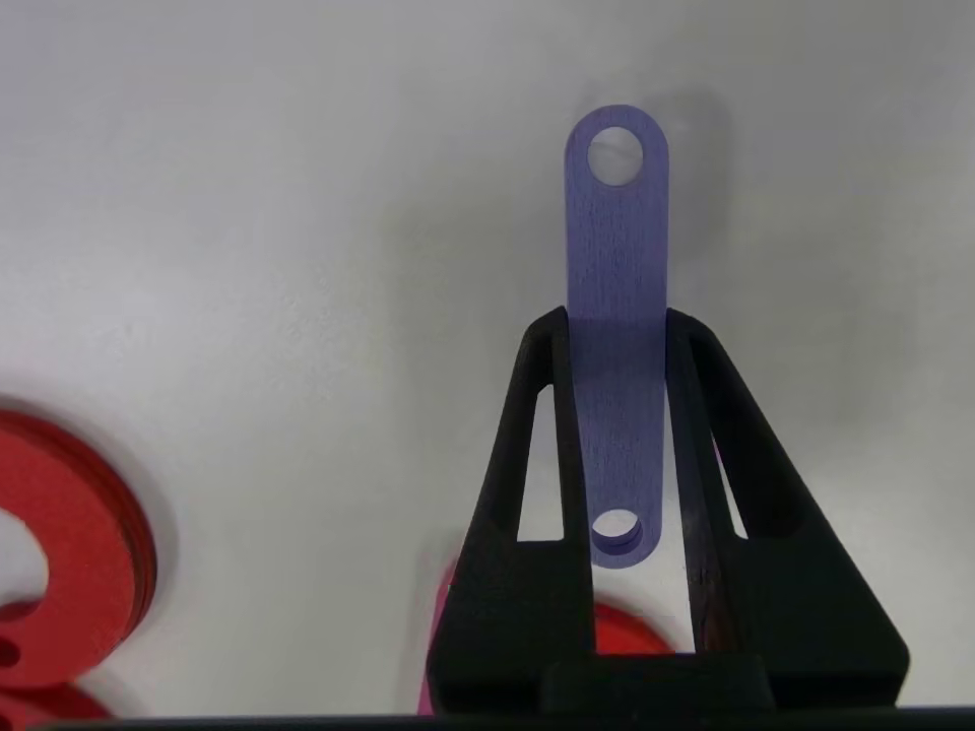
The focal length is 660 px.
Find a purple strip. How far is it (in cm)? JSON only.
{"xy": [615, 214], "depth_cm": 11.2}
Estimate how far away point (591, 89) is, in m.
0.129
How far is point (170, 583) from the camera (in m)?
0.161
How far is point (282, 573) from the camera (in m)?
0.160
